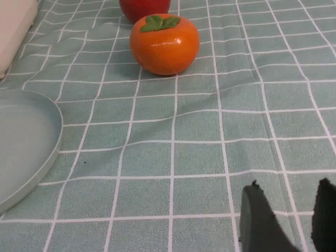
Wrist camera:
Prompt: Work out whether point [315, 135] or point [313, 73] is the more distant one. Return JSON.
Response: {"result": "point [313, 73]"}

Prompt: What's the distance between point [313, 73] and point [140, 18]? In inches, please. Return JSON.
Response: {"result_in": 10.4}

Prompt: What's the length of the vector from point [58, 105] to point [225, 221]? In inches, please. Return JSON.
Response: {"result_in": 9.6}

Prompt: I'd like the distance from the camera to point [140, 18]. In inches, please. Return JSON.
Response: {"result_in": 19.1}

Prompt: Please report the distance between the lens and point [274, 93]. In inches, please. Return JSON.
Response: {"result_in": 13.3}

Prompt: In this image, is point [140, 168] over 5 inches away from the camera? Return JSON.
Response: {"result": true}

